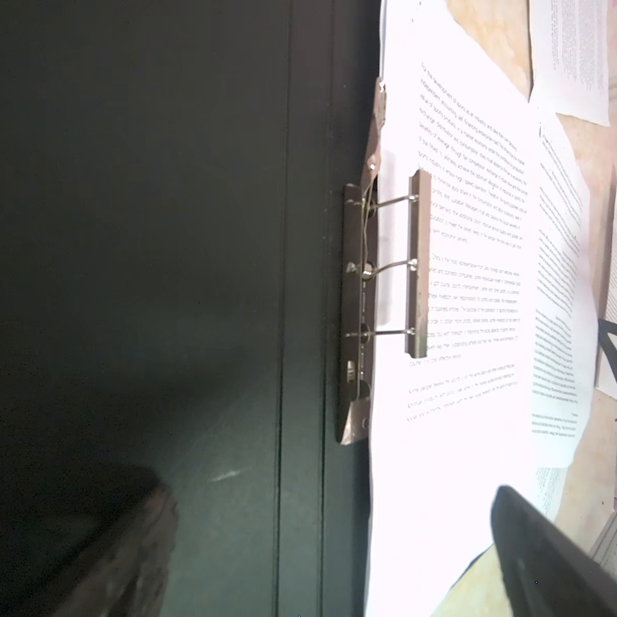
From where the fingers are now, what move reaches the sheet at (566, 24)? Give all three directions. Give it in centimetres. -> It needs 23.2cm right, 16.7cm up and 34.7cm forward.
